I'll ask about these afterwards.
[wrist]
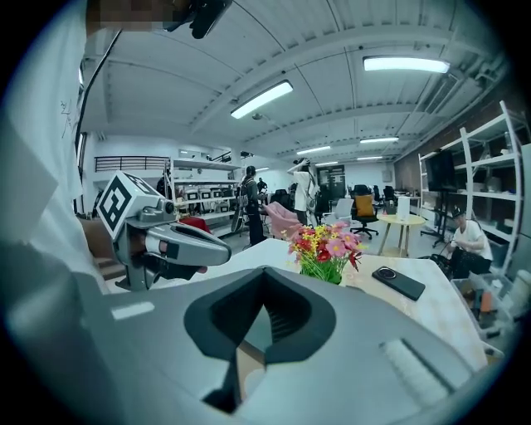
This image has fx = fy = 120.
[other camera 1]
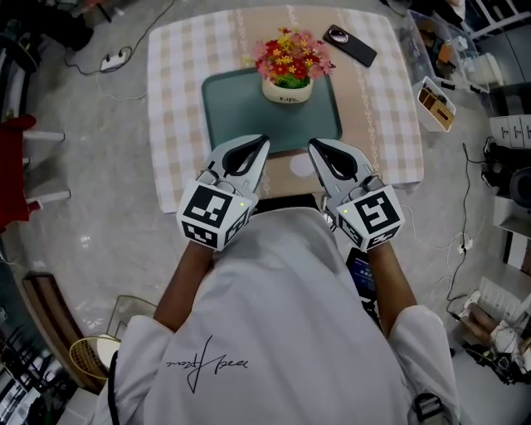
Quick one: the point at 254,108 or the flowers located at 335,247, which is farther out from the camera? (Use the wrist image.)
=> point at 254,108
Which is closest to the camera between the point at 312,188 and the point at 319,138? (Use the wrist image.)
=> point at 312,188
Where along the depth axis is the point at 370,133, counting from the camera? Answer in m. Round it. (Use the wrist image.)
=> 3.2
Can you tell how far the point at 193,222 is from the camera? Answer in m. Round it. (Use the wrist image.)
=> 1.6
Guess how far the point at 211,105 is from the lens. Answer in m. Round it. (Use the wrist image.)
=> 2.0
